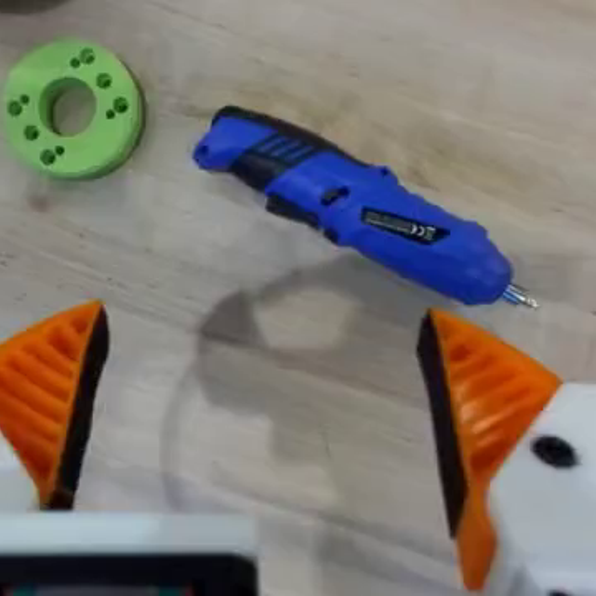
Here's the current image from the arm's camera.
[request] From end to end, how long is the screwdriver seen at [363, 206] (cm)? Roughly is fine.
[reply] A ruler laid along the screwdriver seen at [363, 206] would read about 20 centimetres.
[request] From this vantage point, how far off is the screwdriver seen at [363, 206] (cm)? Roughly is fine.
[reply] Relative to the camera, the screwdriver seen at [363, 206] sits at a depth of 35 centimetres.
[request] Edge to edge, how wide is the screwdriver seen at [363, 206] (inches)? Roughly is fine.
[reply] The true width of the screwdriver seen at [363, 206] is 2 inches.
